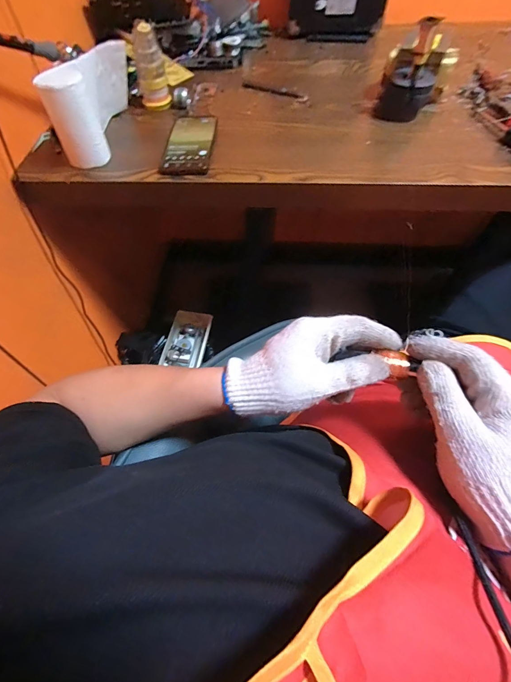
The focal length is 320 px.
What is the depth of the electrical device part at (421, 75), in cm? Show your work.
Edges: (442, 17), (394, 122)
Physical size parallel to the image plane ≈ 18.2 cm
Size in the image = √((442 − 394)² + (122 − 17)²) = 115 px
Distance = focal length × physical size ÷ size in the image = 320 × 18.2 ÷ 115 = 50.6 cm
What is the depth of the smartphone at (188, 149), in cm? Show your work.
Edges: (189, 115), (189, 175)
Physical size parallel to the image plane ≈ 9.5 cm
Size in the image = 175 − 115 = 60 px
Distance = focal length × physical size ÷ size in the image = 320 × 9.5 ÷ 60 = 50.7 cm
